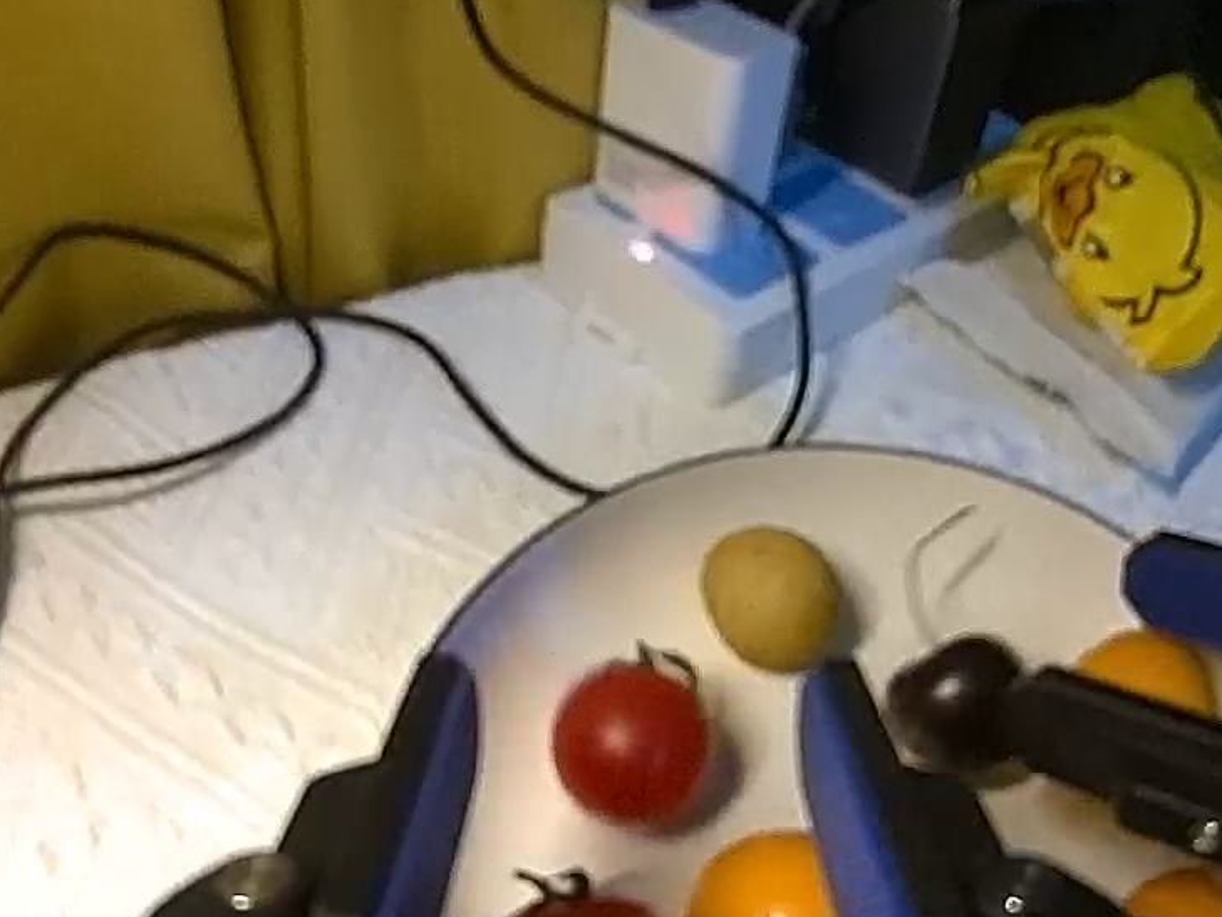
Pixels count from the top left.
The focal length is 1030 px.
Prompt: What translation vector, in centimeters, points from the camera to the beige ball? Axes: x right, y up, z backward.
Response: (2.5, -2.8, -18.2)

